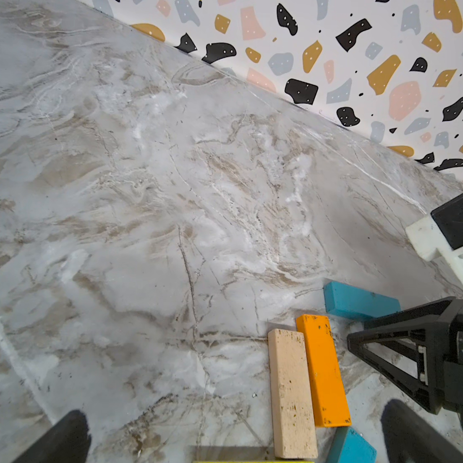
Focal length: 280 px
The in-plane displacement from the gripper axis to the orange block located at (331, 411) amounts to 8.7 cm right and 11.8 cm down.
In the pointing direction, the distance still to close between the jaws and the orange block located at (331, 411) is 9.1 cm.
